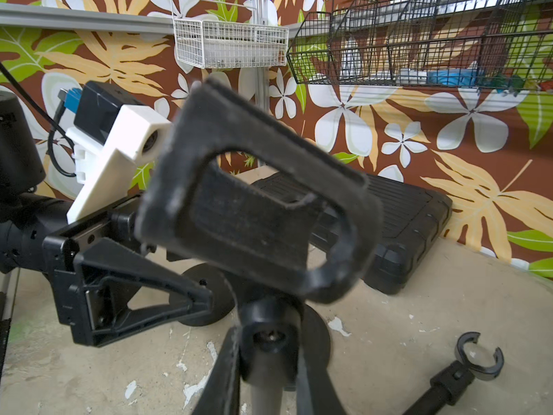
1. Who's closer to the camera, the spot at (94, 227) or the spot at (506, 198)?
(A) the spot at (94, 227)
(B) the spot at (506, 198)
(A)
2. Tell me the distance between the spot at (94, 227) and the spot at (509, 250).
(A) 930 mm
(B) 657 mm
(B)
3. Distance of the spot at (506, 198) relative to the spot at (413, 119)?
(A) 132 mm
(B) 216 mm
(B)
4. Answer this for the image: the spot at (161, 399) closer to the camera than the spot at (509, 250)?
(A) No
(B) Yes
(B)
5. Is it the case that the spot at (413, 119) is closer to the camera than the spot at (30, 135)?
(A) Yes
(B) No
(B)
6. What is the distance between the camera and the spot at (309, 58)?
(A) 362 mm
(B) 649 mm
(B)
